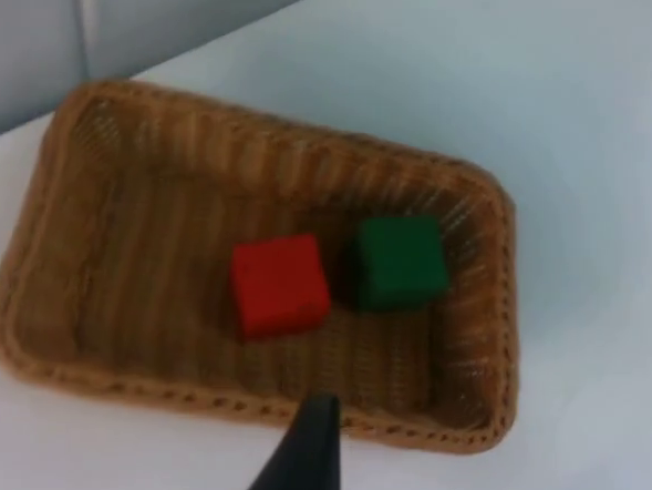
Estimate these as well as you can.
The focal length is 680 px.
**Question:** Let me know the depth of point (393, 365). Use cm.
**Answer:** 44.4 cm.

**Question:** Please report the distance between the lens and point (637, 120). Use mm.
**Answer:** 614 mm.

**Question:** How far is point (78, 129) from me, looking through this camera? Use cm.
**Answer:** 40.1 cm.

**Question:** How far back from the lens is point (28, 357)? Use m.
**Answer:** 0.338 m.

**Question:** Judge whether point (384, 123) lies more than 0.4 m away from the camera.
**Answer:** Yes.

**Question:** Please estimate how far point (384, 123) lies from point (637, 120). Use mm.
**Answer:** 246 mm.

